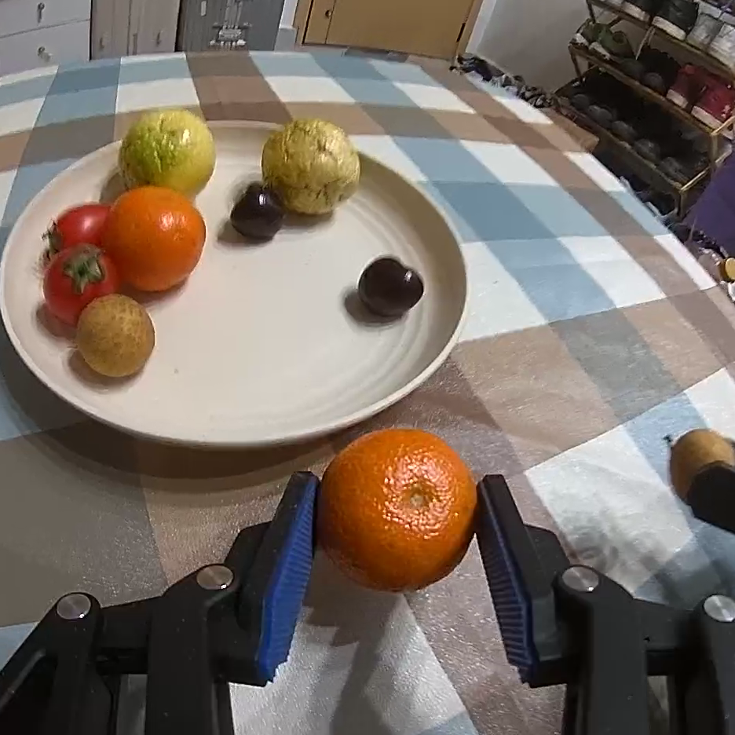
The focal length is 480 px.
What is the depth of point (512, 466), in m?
0.176
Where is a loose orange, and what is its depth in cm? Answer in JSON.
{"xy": [399, 530], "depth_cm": 10.2}
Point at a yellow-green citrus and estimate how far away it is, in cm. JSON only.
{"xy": [167, 151], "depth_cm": 17.6}
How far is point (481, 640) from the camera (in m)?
0.130
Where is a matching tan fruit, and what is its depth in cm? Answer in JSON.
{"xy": [116, 345], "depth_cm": 13.3}
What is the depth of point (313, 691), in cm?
10.9
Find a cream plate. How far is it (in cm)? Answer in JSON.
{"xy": [254, 411], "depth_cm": 15.7}
